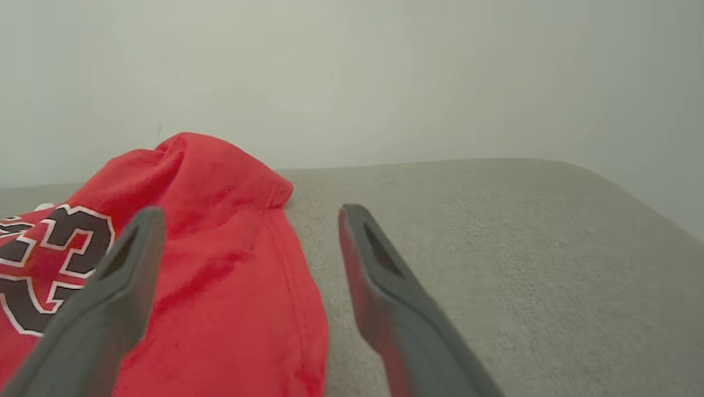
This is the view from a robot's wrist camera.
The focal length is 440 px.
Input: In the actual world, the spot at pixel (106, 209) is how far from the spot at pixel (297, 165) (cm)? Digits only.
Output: 35.5
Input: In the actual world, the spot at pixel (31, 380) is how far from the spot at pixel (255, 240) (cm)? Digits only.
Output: 25.7
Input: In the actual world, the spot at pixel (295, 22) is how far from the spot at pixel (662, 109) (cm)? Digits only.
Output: 48.8
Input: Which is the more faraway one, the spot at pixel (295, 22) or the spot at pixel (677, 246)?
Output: spot at pixel (295, 22)
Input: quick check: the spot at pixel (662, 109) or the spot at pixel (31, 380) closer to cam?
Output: spot at pixel (31, 380)
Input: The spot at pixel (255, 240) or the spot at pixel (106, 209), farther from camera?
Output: spot at pixel (255, 240)
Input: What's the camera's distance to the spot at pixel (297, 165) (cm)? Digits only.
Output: 60.6
